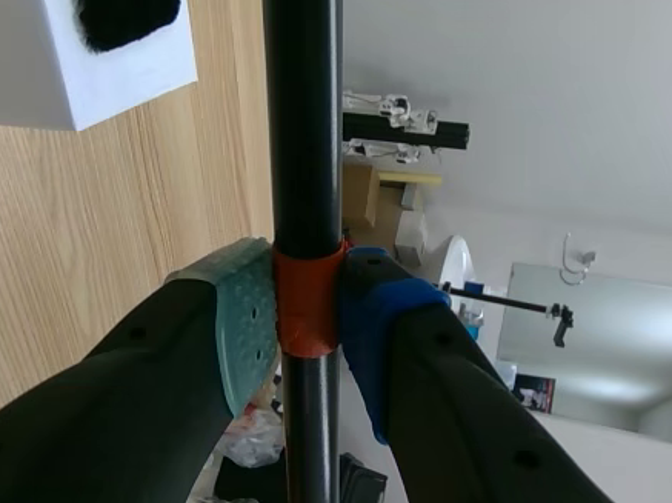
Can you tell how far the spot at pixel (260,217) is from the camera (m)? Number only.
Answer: 0.67
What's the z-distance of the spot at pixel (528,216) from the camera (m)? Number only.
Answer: 2.46
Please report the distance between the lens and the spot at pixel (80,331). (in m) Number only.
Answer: 0.43
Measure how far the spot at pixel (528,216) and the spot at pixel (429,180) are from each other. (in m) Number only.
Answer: 0.48
